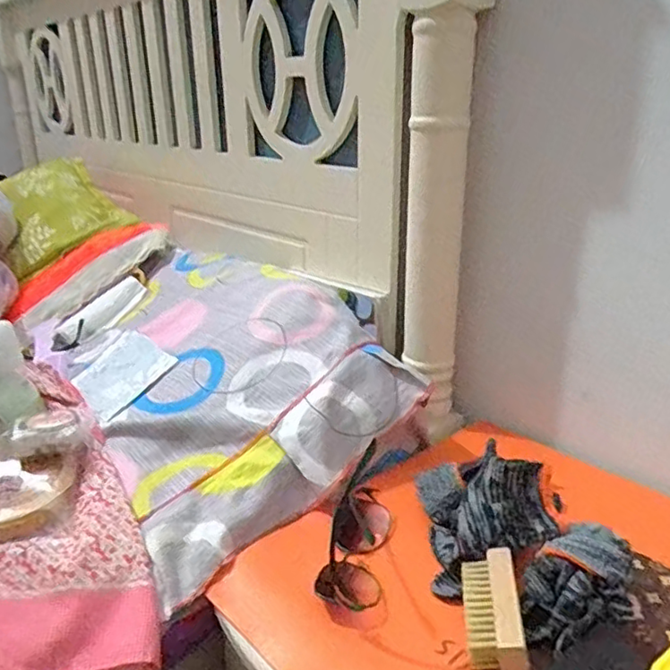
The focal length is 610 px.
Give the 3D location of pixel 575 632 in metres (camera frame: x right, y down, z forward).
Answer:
(0.168, 0.208, 0.424)

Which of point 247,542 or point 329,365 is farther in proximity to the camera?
point 329,365

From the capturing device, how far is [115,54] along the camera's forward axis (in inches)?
52.50

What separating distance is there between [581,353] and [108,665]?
1.732 ft

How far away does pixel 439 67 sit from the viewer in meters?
0.613

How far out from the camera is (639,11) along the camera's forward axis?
52.8 cm

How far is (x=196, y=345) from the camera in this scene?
2.435 feet

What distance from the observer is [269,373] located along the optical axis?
674 millimetres

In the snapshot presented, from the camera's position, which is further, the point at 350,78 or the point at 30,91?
the point at 30,91

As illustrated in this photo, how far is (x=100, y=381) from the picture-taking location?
0.748m

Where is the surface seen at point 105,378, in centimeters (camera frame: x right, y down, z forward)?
(-28.4, 5.4, 74.9)

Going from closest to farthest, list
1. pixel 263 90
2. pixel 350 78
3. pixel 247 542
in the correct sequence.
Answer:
pixel 247 542, pixel 350 78, pixel 263 90

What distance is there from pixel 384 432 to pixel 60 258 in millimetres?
688

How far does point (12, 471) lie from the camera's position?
574 mm

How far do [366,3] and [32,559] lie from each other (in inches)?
25.72

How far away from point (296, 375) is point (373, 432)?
107 mm

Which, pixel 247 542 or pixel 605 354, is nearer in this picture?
pixel 247 542

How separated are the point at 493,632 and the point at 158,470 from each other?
35.1cm

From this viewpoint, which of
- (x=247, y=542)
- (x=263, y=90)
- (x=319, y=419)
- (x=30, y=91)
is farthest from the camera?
(x=30, y=91)

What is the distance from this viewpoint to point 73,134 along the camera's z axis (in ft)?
4.995

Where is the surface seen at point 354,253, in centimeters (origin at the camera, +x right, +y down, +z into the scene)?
(2.6, -11.0, 81.2)

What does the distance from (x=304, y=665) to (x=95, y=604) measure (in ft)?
0.572

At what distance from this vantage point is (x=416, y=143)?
652 mm
